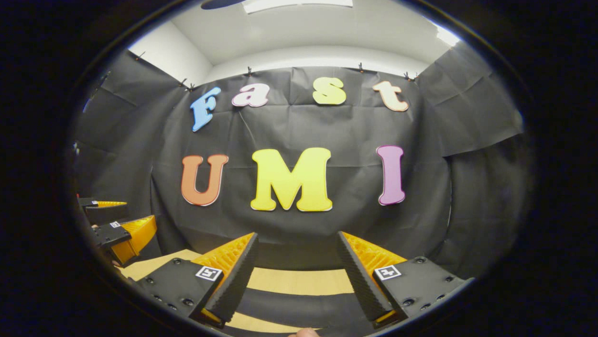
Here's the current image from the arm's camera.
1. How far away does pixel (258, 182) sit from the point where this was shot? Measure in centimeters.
70.7cm.
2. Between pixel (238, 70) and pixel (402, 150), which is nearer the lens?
Pixel (402, 150).
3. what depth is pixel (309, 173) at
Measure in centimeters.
69.6cm.
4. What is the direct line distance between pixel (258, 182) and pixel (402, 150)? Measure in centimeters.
77.9cm.
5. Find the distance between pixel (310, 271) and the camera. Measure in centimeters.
61.6cm.
